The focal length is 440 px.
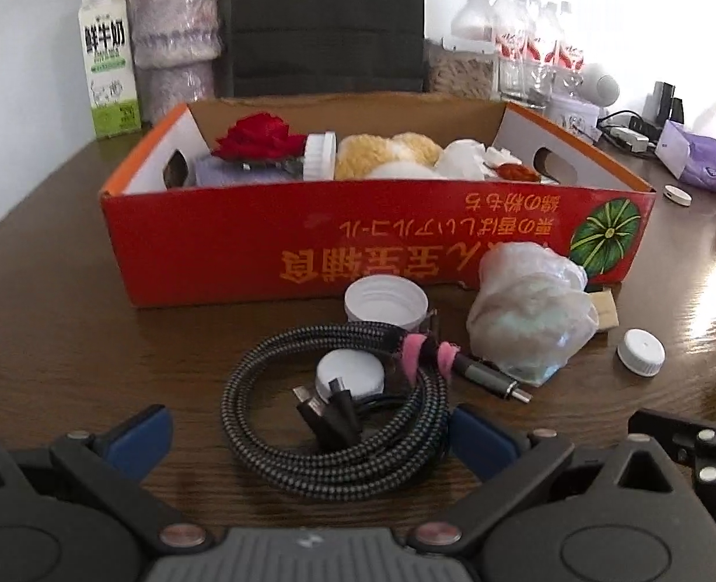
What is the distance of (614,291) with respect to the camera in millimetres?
267

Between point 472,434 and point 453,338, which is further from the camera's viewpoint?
point 453,338

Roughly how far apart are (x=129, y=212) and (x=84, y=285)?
0.10 m

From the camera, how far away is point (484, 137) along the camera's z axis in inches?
17.04

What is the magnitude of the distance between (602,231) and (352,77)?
0.42m

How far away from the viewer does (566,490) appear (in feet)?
0.27

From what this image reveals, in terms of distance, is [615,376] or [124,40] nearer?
[615,376]

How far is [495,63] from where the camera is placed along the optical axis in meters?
0.55

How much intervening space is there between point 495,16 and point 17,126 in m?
0.86

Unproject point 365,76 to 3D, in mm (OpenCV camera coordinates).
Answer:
(15, -290, 542)

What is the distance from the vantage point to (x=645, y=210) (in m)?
0.24

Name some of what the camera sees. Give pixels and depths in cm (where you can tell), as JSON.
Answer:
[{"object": "coiled cable", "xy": [340, 407]}, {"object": "table", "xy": [25, 366], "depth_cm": 18.5}, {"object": "upturned lid", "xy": [384, 305], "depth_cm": 21.5}, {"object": "white puck", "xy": [352, 375], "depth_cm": 18.4}, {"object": "red flower", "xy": [258, 138], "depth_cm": 25.9}]

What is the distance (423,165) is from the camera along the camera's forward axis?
28.6 centimetres

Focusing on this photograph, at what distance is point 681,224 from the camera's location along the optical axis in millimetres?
381

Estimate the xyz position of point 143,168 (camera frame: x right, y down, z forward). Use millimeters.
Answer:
(-129, -76, 236)

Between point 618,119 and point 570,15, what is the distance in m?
0.22

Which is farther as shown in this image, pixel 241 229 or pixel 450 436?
pixel 241 229

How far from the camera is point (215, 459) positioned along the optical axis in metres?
0.16
